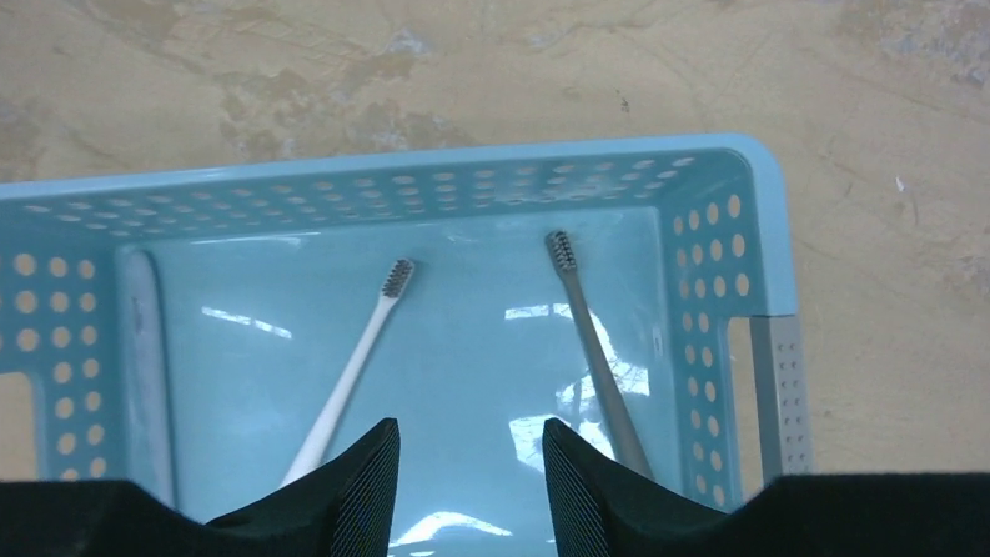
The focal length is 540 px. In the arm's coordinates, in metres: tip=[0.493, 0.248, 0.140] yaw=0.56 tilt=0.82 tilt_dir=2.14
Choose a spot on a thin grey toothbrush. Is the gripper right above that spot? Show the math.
Thin grey toothbrush: at (604, 380)
Going straight down, the gripper lands at: (472, 384)
Offset right in the picture ≈ 0.063 m
Offset up in the picture ≈ 0.002 m
Picture right, in the arm's axes = (cos(yaw), sin(yaw)) = (cos(0.56), sin(0.56)) = (0.847, 0.531)
Picture up, in the arm's axes = (-sin(yaw), cos(yaw)) = (-0.531, 0.847)
Move = offset right × picture right + offset up × picture up = 0.063 × (0.847, 0.531) + 0.002 × (-0.531, 0.847) = (0.052, 0.035) m
Target = tip + move = (0.493, 0.248) + (0.052, 0.035) = (0.545, 0.283) m
Length of the move = √(0.052² + 0.035²) = 0.063 m
Lined up (within 0.02 m)? 0.063 ≥ 0.02, so no
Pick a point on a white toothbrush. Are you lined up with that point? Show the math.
White toothbrush: at (317, 440)
Going straight down, the gripper lands at: (472, 384)
Offset right in the picture ≈ -0.074 m
Offset up in the picture ≈ -0.027 m
Picture right, in the arm's axes = (cos(yaw), sin(yaw)) = (cos(0.56), sin(0.56)) = (0.847, 0.531)
Picture up, in the arm's axes = (-sin(yaw), cos(yaw)) = (-0.531, 0.847)
Move = offset right × picture right + offset up × picture up = -0.074 × (0.847, 0.531) + (-0.027) × (-0.531, 0.847) = (-0.048, -0.062) m
Target = tip + move = (0.493, 0.248) + (-0.048, -0.062) = (0.445, 0.186) m
Length of the move = √((-0.048)² + (-0.062)²) = 0.078 m
Lined up (within 0.02 m)? 0.078 ≥ 0.02, so no
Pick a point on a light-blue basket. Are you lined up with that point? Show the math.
Light-blue basket: at (181, 282)
Going straight down, the gripper lands at: (472, 384)
Offset right in the picture ≈ -0.142 m
Offset up in the picture ≈ 0.049 m
Picture right, in the arm's axes = (cos(yaw), sin(yaw)) = (cos(0.56), sin(0.56)) = (0.847, 0.531)
Picture up, in the arm's axes = (-sin(yaw), cos(yaw)) = (-0.531, 0.847)
Move = offset right × picture right + offset up × picture up = -0.142 × (0.847, 0.531) + 0.049 × (-0.531, 0.847) = (-0.146, -0.034) m
Target = tip + move = (0.493, 0.248) + (-0.146, -0.034) = (0.347, 0.214) m
Length of the move = √((-0.146)² + (-0.034)²) = 0.150 m
Lined up (within 0.02 m)? 0.150 ≥ 0.02, so no
